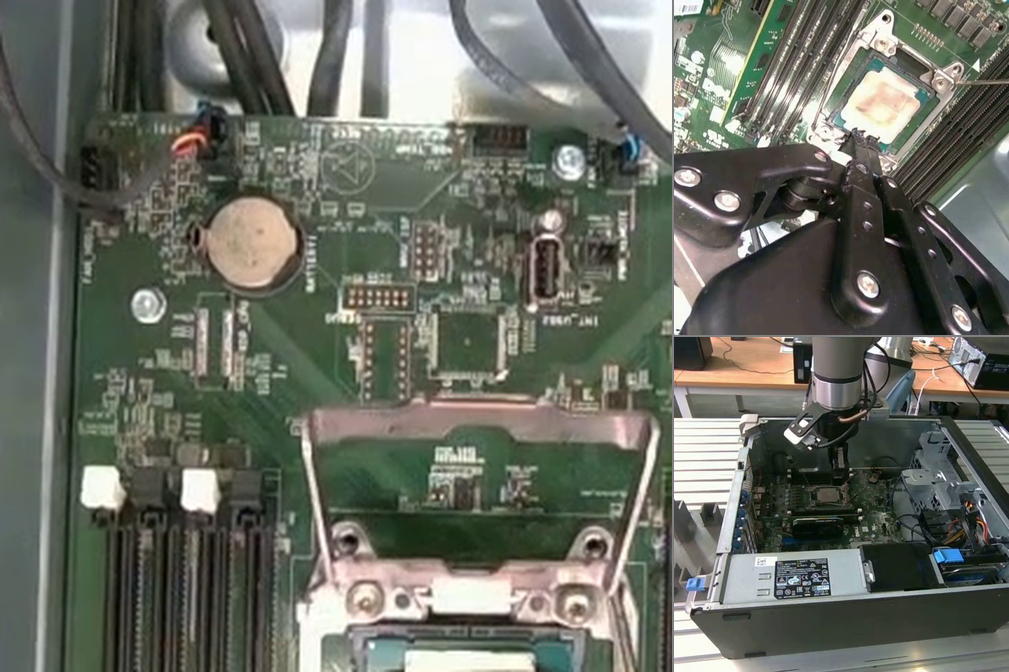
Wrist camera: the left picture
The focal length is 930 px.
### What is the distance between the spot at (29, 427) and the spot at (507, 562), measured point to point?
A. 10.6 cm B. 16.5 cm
A.

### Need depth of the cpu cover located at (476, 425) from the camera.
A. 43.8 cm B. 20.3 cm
B.

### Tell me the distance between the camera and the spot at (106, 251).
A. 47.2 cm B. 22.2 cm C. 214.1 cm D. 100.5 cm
B.

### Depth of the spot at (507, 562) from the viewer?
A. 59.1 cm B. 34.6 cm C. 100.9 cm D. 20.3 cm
D.

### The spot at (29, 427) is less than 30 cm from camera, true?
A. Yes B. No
A.

